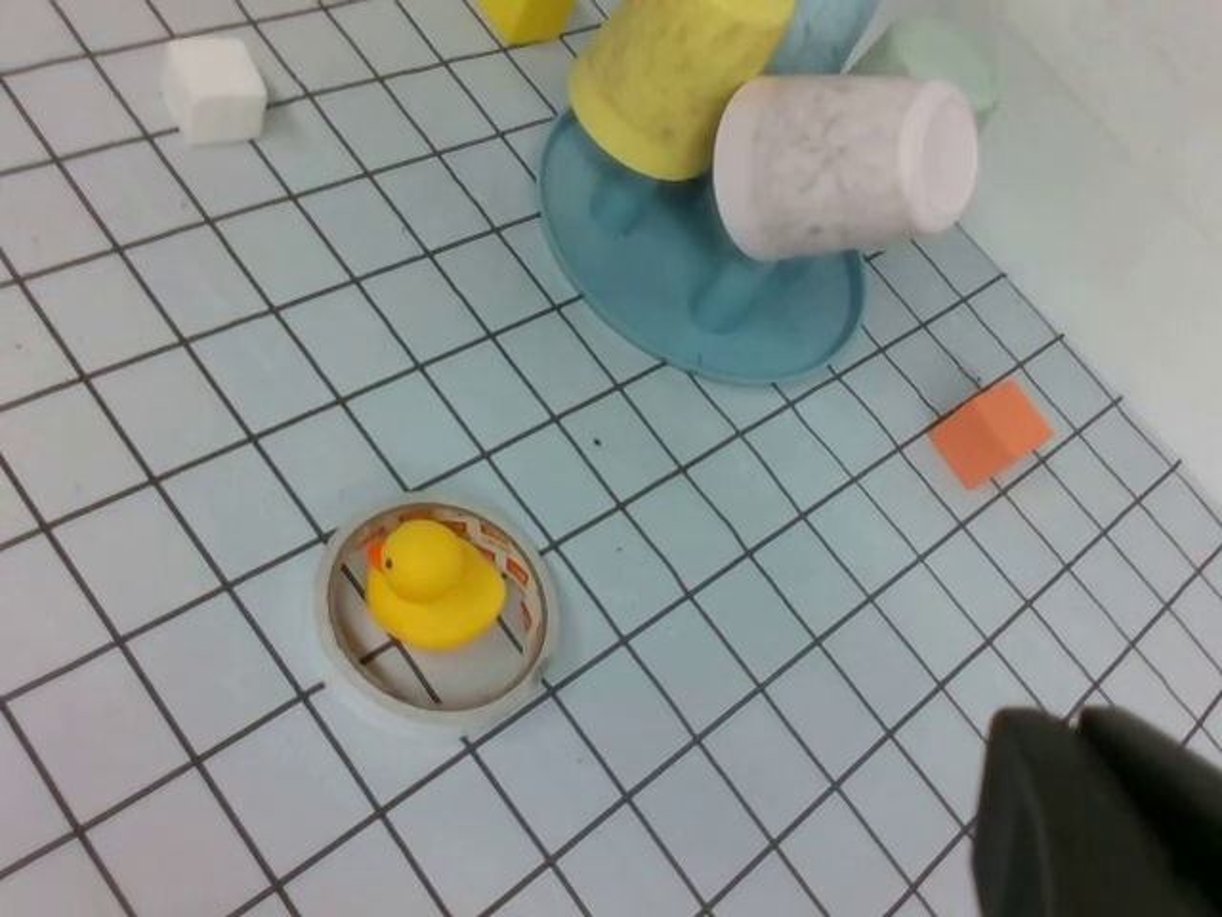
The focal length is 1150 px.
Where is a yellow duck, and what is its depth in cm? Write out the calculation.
Pixel: (434, 593)
Opposite edges: (383, 541), (478, 637)
Span in pixels = √((478 − 383)² + (637 − 541)²) = 135 px
Physical span ≈ 5.1 cm
Distance from the camera = focal length × physical span / span in pixels = 1150 × 5.1 / 135 = 43.4 cm
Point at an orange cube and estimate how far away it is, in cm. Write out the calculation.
Pixel: (999, 428)
Opposite edges: (947, 463), (1032, 404)
Span in pixels = √((1032 − 947)² + (463 − 404)²) = 103 px
Physical span ≈ 5.1 cm
Distance from the camera = focal length × physical span / span in pixels = 1150 × 5.1 / 103 = 56.9 cm
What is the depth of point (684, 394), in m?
0.549
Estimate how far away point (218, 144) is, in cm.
50.8
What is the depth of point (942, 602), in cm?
55.2
